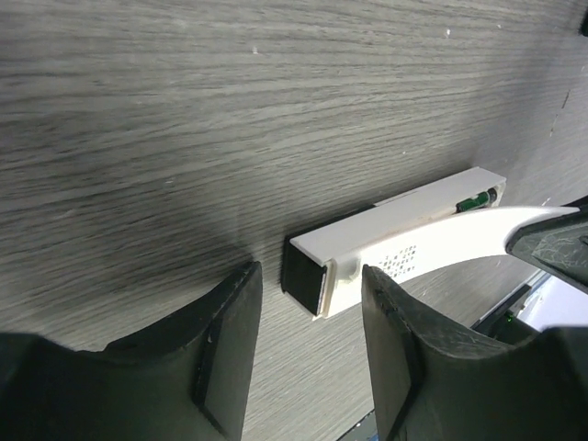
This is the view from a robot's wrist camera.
Q: ok so the remote control @ <386, 231> and pixel <392, 183>, which one is further away from the camera in this shot
A: It's pixel <392, 183>.
Q: which of pixel <207, 58> and the green cylindrical battery @ <476, 198> does the camera see from farther away
A: The farther one is the green cylindrical battery @ <476, 198>.
Q: is pixel <137, 51> closer than 0.2 meters to the camera
A: yes
Q: Give the depth of pixel <449, 27> relative to the camera.
A: Depth: 0.160 meters.
